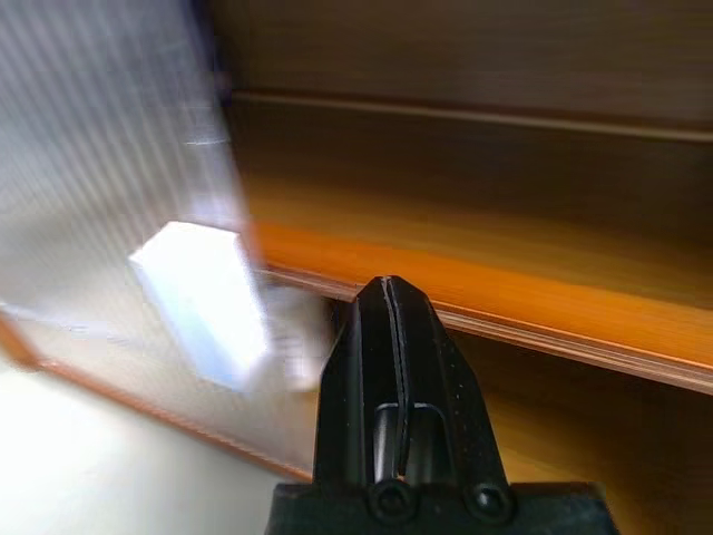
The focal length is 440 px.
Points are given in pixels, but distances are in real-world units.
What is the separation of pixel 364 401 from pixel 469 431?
0.02 metres

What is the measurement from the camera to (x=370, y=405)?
7.0 centimetres

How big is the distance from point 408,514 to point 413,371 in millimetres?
22

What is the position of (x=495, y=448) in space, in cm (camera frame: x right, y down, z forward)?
(2.2, 2.8, 6.8)

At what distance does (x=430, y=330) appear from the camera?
0.279 feet

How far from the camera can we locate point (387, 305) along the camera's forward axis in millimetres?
92

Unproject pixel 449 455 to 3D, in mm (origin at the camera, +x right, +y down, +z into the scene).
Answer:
(15, 29, 67)

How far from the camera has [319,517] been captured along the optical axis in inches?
2.37

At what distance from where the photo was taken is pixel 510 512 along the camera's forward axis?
60mm

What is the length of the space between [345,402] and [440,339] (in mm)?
23

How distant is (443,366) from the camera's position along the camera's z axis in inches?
3.05

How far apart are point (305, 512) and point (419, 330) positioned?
3.8 centimetres

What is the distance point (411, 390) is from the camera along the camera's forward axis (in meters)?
0.07

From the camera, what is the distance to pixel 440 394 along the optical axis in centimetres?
7.2

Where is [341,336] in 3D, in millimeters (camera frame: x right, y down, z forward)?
(-2, 14, 90)

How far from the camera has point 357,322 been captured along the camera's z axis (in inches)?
3.44
